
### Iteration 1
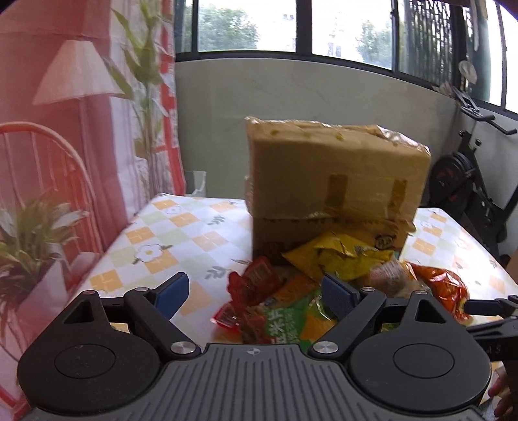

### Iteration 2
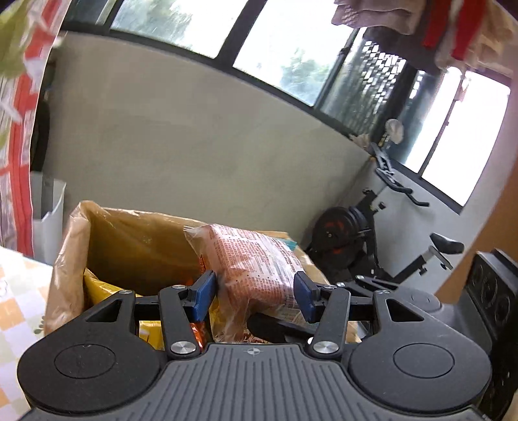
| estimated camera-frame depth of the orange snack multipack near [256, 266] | 14.3 centimeters |
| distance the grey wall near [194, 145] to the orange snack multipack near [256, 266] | 127.1 centimeters |
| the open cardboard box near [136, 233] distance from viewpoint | 27.2 centimeters |
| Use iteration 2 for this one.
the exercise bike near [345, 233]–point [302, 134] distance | 74.8 centimeters |
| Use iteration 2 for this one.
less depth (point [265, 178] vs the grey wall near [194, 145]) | The grey wall near [194, 145] |
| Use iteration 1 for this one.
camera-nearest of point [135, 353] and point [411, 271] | Point [135, 353] |
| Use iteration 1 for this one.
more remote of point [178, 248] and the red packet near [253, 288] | Point [178, 248] |
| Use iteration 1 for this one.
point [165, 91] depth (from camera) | 69.3 centimeters |
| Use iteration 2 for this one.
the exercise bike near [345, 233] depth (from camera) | 163.5 centimeters |
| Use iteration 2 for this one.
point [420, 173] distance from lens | 158.5 centimeters |
